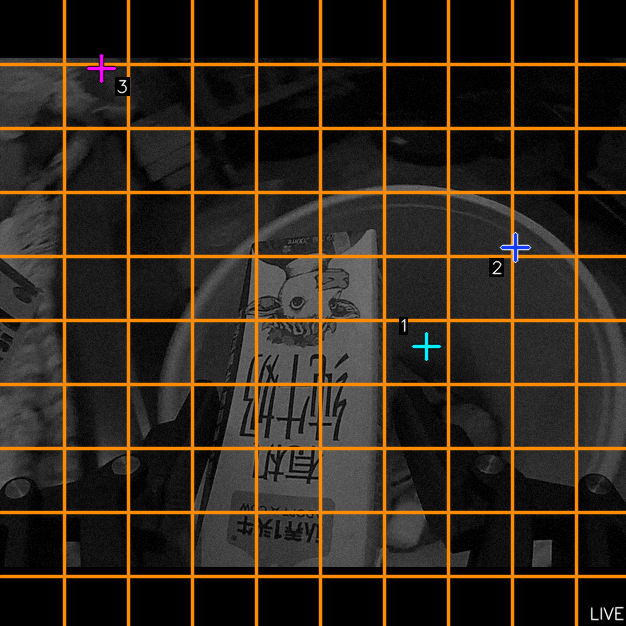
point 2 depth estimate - 235 millimetres
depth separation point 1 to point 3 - 188 millimetres
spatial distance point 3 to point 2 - 790 millimetres
